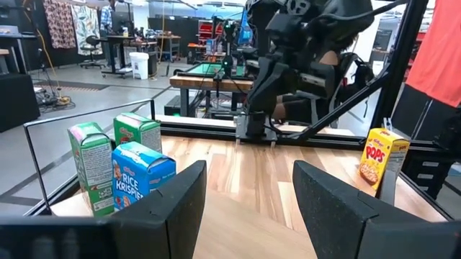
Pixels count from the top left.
**To grab the blue cereal box @ (145, 168), do I steer left or right?**
left

**Could you tell me how far to the left or right the green cereal box @ (137, 129) is from the fingers?**
left by 157 mm

**In gripper-forward terms, how far away is the green cereal box @ (137, 129) from the tips?**
about 242 mm

**How far ahead of the fingertips is the blue cereal box @ (145, 168), measured along the gripper's pointing direction?**
about 128 mm

